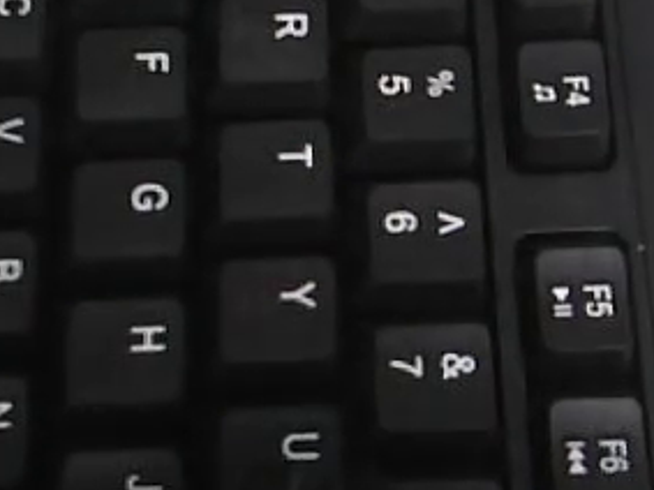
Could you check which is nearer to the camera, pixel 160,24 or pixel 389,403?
pixel 389,403
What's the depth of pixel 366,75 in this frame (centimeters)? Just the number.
15.1
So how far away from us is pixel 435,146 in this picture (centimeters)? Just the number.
14.9
